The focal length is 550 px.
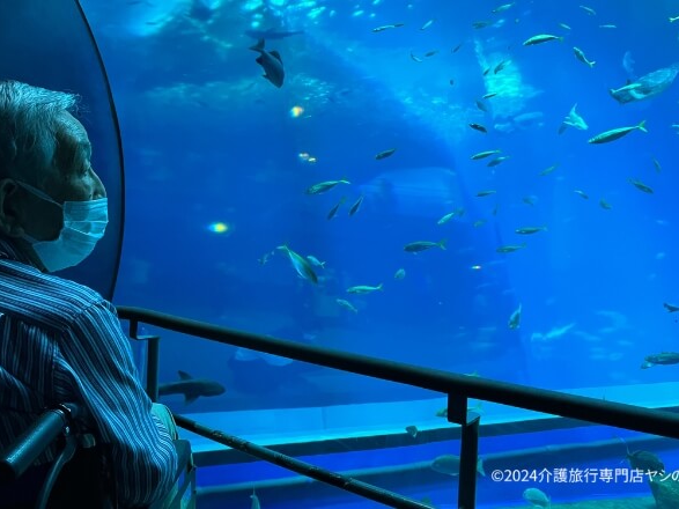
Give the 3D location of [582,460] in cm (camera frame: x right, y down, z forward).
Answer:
(424, 361, 981)

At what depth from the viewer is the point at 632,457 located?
6.60 m

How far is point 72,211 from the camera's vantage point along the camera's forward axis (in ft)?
3.77

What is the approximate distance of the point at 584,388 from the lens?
27.2 metres

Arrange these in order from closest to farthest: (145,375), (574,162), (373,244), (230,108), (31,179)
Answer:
(31,179), (145,375), (230,108), (373,244), (574,162)

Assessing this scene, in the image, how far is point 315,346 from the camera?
5.37ft

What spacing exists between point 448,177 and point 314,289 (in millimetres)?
8600

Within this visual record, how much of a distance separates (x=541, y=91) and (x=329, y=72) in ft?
44.2

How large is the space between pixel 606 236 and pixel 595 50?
40.0 feet

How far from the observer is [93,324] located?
0.87 metres

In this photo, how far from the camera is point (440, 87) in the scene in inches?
1069

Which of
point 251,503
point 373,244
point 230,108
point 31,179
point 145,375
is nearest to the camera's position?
point 31,179

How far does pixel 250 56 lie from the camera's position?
19344 millimetres

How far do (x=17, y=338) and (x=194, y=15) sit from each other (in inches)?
790

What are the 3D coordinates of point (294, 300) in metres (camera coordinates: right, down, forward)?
(-1.76, 1.77, 21.24)

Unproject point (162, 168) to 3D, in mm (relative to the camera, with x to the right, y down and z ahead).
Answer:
(-6248, -3043, 19109)

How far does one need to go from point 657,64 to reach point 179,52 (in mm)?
24378

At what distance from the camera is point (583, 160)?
109 ft

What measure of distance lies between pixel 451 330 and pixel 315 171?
9578 millimetres

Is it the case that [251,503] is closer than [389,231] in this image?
Yes

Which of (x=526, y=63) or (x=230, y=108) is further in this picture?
(x=526, y=63)

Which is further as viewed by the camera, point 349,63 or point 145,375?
point 349,63

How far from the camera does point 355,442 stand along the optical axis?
7757mm
